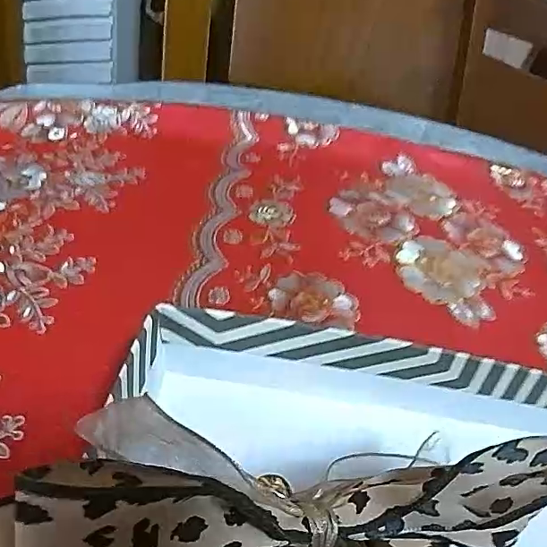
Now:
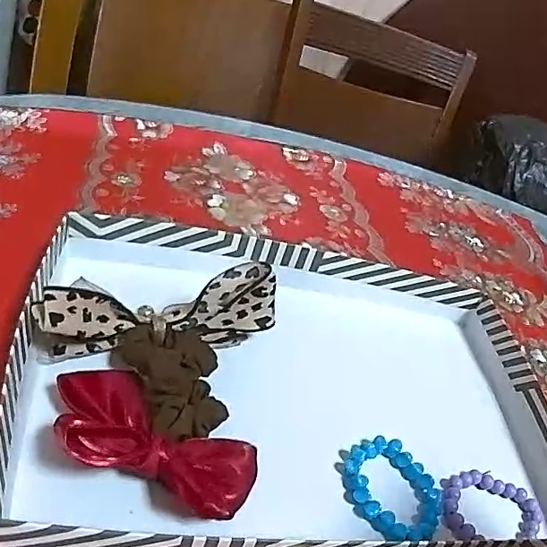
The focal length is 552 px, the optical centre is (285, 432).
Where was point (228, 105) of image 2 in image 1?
[400, 97]
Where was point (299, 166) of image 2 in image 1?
[514, 195]
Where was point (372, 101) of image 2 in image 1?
out of view
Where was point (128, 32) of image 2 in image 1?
[273, 9]
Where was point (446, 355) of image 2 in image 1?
out of view
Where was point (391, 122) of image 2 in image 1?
out of view
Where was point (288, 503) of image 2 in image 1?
out of view
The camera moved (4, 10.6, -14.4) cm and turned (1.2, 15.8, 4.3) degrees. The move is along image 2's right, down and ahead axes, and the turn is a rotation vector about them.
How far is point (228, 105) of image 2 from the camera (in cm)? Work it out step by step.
Match in image 1: (400, 97)
Lens distortion: too large to triangulate
Estimated depth ~ 92.5 cm
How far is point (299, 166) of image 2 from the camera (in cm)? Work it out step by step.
Match in image 1: (514, 195)
Lens distortion: too large to triangulate
Estimated depth ~ 56.3 cm
